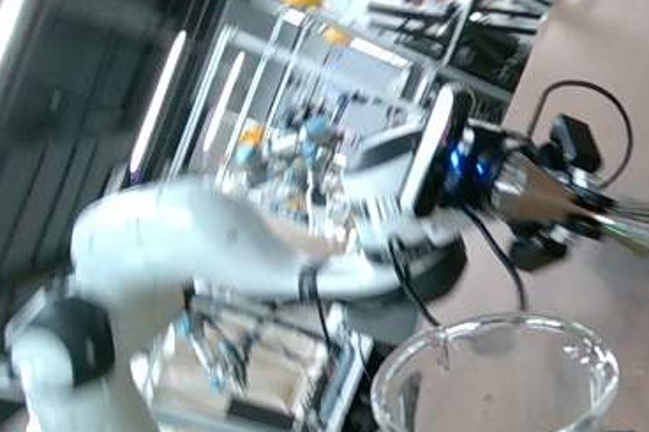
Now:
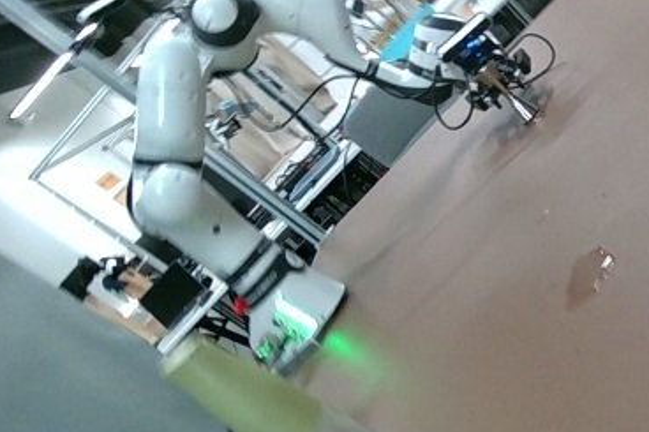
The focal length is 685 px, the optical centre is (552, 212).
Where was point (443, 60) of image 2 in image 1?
[419, 216]
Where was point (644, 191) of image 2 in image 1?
out of view
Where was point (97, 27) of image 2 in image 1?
hidden
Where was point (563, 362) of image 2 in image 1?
out of view
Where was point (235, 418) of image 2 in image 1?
out of view
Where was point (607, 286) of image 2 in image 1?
out of view
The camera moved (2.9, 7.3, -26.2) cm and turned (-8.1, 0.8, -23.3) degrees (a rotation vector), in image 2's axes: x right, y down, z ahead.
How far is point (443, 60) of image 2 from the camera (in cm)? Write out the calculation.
Match in image 1: (419, 216)
Lens distortion: small
Without the rotation = (419, 216) rotated by (8.1, -0.8, 23.3) degrees = (436, 65)
Parallax in x = 436 − 443 = -7 px, too small to triangulate
Depth by eye ≈ 117.1 cm
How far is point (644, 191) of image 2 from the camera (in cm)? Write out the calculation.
Match in image 1: out of view, so can't triangulate
Depth by eye ≈ 71.5 cm
